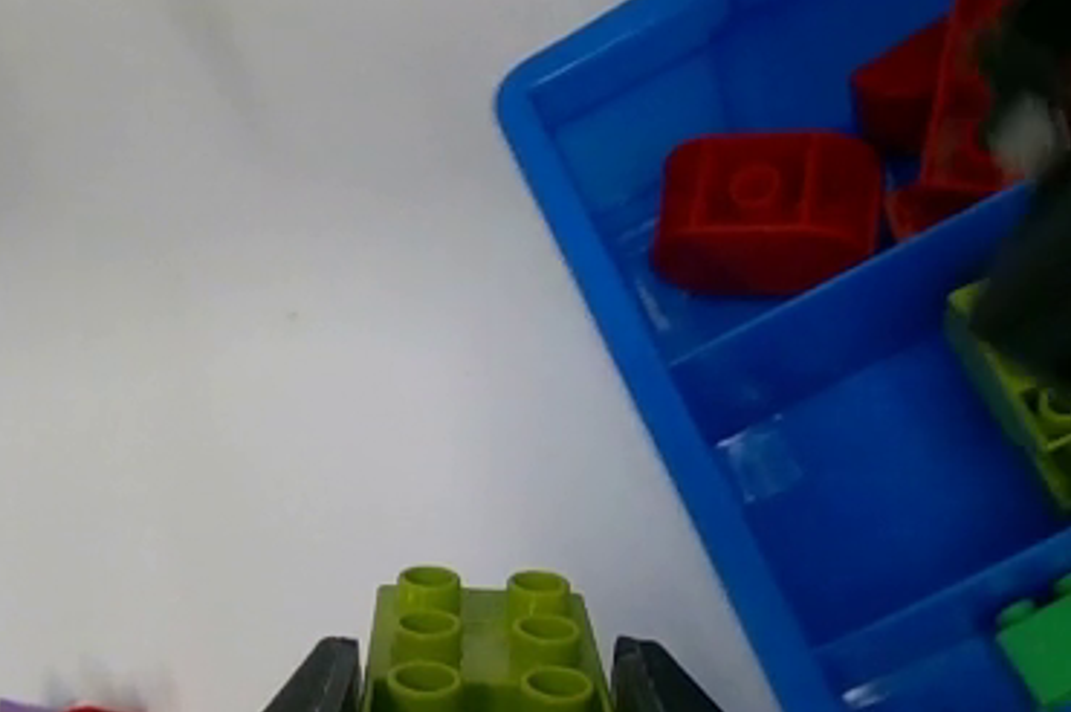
- the red studded plastic brick at (765, 215) breadth: 0.059 m.
- dist the bright-blue compartmented plastic tray at (869, 513) to the red studded plastic brick at (765, 215): 0.088 m.
- sensor-to-bright-blue compartmented plastic tray at (869, 513) distance: 0.317 m.
